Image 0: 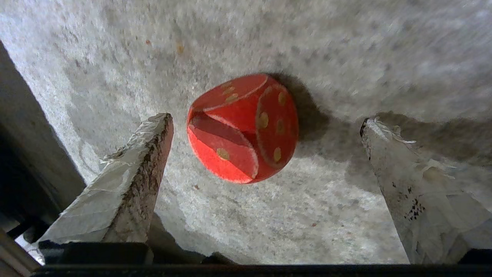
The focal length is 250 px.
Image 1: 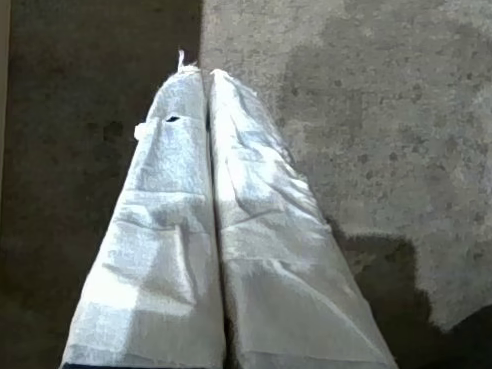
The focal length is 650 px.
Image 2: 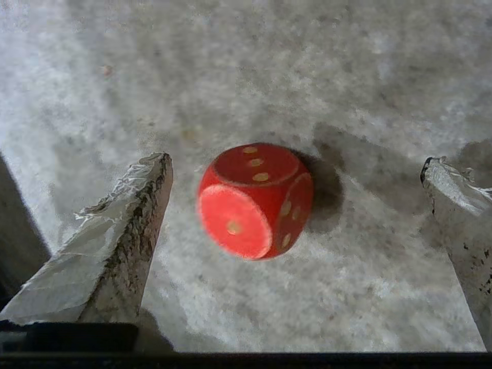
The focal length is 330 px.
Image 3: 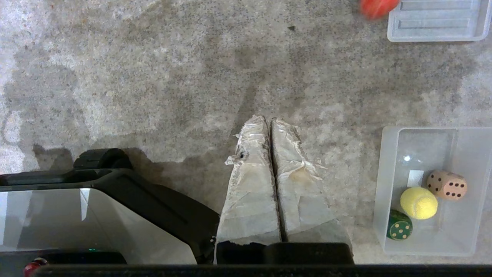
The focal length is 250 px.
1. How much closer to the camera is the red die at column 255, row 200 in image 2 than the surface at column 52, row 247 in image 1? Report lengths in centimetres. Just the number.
40.3
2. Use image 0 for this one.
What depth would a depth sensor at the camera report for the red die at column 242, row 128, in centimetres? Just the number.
11.0
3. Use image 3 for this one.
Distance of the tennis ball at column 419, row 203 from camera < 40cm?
no
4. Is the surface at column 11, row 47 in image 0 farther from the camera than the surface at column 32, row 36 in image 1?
no
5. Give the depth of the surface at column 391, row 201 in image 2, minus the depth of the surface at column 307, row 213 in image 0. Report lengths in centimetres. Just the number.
-3.2
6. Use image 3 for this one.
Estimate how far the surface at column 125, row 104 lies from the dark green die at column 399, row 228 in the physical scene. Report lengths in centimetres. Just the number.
65.9
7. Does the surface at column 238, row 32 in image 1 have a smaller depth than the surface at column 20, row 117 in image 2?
no
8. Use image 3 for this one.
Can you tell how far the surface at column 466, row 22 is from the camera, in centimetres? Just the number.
48.0
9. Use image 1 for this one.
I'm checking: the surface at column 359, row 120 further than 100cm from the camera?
no
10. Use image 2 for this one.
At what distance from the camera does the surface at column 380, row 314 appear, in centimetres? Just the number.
21.6
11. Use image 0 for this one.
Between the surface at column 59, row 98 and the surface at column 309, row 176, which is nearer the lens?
surface at column 309, row 176
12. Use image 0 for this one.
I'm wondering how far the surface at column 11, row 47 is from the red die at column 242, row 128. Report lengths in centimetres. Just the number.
36.6
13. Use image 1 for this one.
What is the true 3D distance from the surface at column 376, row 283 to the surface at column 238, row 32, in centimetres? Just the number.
25.0
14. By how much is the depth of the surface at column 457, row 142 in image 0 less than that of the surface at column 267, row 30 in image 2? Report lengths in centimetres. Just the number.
4.5
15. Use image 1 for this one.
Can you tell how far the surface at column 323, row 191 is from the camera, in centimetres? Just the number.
58.3
